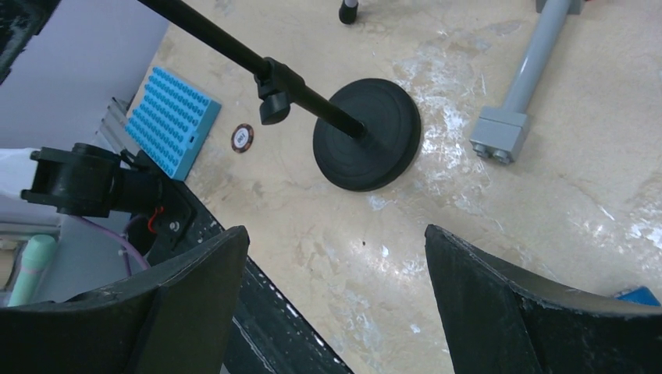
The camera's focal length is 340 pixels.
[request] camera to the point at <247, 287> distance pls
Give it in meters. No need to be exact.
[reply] 0.39 meters
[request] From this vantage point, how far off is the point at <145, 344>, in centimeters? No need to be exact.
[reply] 7 centimeters
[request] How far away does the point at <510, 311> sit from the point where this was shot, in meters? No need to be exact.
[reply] 0.07 meters
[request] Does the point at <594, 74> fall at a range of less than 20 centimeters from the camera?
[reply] no
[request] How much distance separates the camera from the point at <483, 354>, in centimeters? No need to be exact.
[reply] 9 centimeters
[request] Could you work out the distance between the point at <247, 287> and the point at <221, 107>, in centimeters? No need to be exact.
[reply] 26 centimeters
